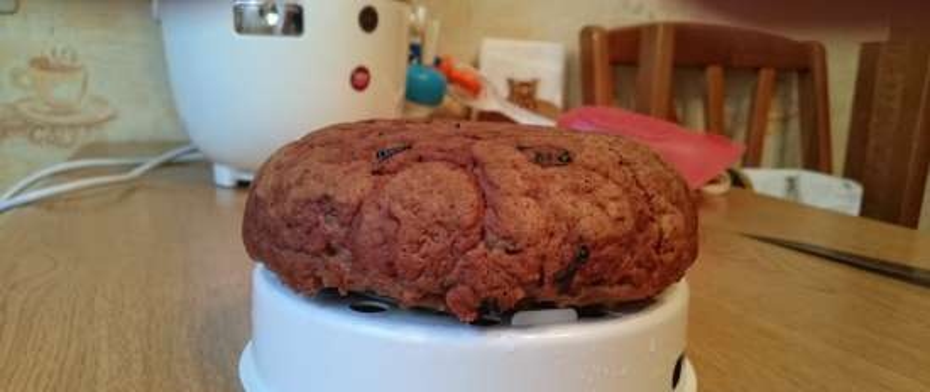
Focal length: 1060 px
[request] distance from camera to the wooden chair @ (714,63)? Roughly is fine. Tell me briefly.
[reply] It's roughly 1.7 metres from the lens.
